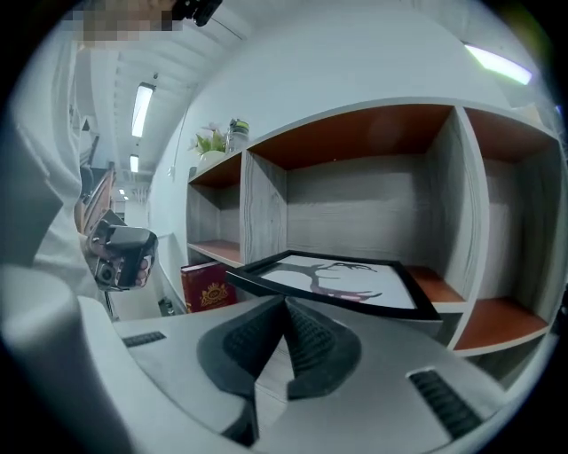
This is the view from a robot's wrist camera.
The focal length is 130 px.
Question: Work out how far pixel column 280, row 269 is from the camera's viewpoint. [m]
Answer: Approximately 0.184 m.

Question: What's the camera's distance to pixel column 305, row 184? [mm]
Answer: Approximately 298 mm.

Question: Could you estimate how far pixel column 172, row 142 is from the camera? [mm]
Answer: Approximately 1180 mm.

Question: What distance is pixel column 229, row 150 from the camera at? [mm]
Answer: Roughly 329 mm.

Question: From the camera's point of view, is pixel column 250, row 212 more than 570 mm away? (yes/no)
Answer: No

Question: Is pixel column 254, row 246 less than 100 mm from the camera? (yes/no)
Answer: No

